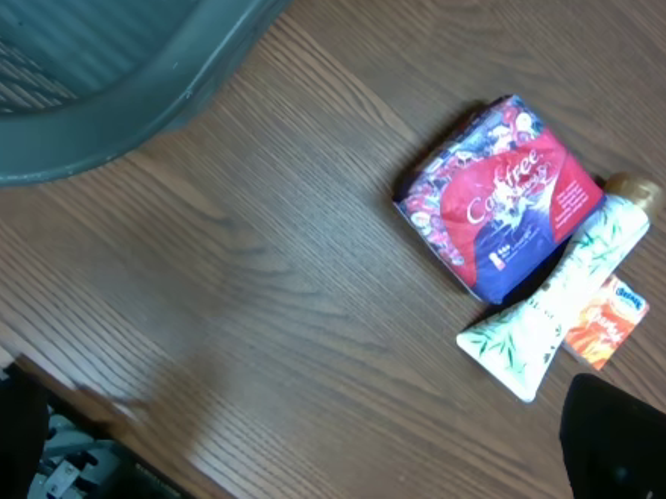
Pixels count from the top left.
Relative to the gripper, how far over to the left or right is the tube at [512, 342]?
The sideways correction needed to align the end effector with the tube at [512, 342] is 17.6cm to the right.

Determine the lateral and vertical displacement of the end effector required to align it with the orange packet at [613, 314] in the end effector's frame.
In the gripper's own frame, pointing the fingers straight at the orange packet at [613, 314] calls for a shift of 27.5cm to the right and 18.3cm down.

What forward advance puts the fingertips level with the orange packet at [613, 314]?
Along where the gripper points, the separation between its tips and the orange packet at [613, 314] is 27.8cm.

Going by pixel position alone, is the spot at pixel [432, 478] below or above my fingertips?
The spot at pixel [432, 478] appears below the fingertips in the image.

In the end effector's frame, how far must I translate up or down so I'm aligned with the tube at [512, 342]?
The TCP, moving up or down in the gripper's own frame to center on the tube at [512, 342], needs to go 19.0cm down.

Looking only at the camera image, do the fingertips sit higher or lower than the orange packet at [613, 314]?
In the camera image, the fingertips appear lower than the orange packet at [613, 314].

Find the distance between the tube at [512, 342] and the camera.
Looking through the camera, the tube at [512, 342] is about 40.3cm away.

